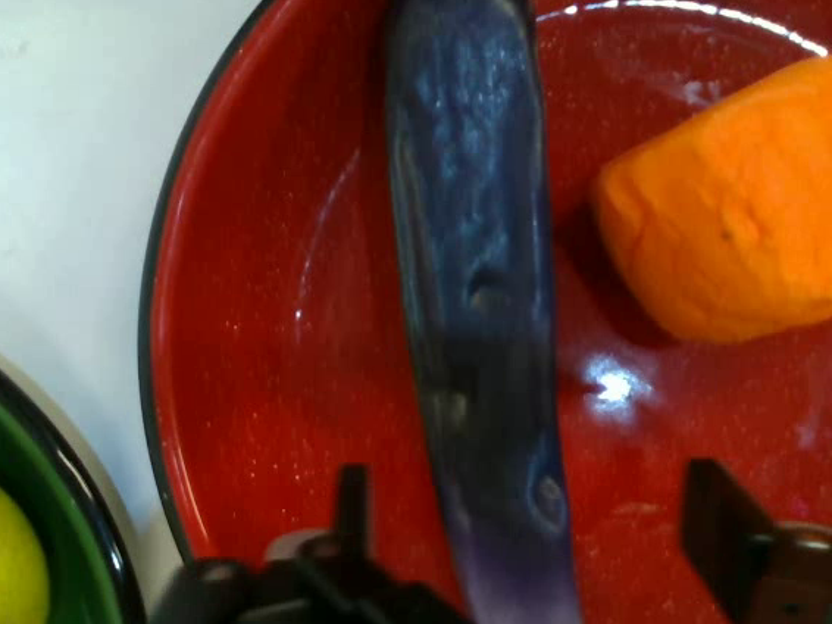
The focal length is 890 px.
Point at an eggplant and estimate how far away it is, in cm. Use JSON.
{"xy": [468, 159], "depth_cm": 20.0}
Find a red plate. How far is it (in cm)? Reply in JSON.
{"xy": [278, 381], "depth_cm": 23.7}
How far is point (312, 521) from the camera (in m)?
0.23
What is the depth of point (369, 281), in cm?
24.1
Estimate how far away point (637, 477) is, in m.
0.23
